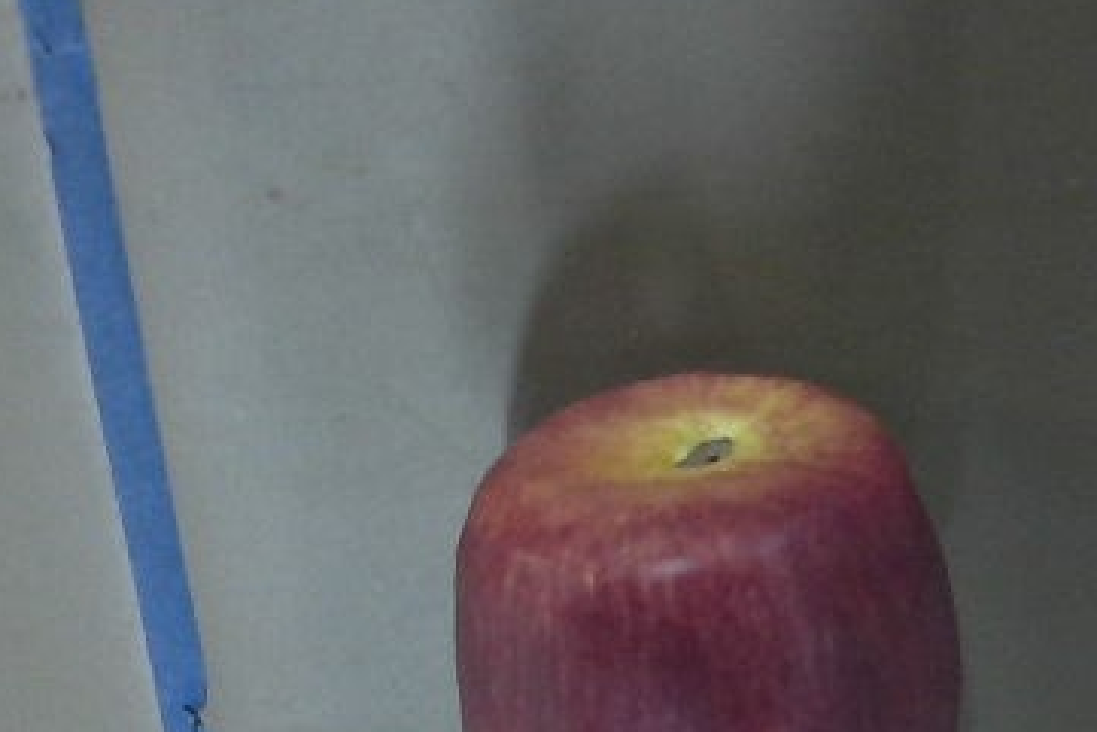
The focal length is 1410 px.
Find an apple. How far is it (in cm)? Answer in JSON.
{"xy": [712, 627], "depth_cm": 18.1}
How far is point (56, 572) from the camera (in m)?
0.255
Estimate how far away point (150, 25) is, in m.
0.221
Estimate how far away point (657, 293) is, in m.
0.234
